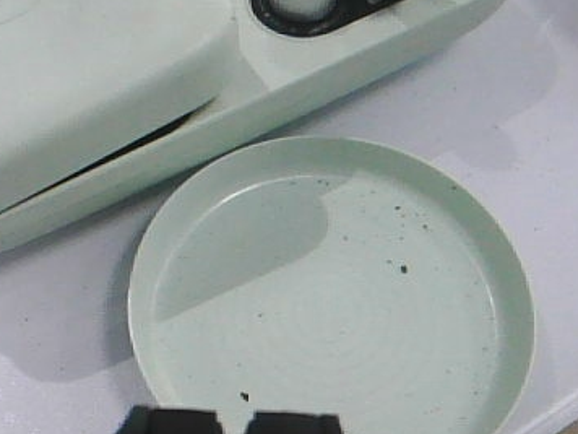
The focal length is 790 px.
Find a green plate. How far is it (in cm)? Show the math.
Pixel: (317, 275)
Opposite edges: (140, 247), (529, 365)
Apparent size = √((529 - 140)² + (365 - 247)²) = 407 px
Actual size ≈ 18.4 cm
Distance = focal length × actual size / apparent size = 790 × 18.4 / 407 = 35.7 cm
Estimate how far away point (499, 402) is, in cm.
34.9
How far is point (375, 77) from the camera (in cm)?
41.2
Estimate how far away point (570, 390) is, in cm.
36.7
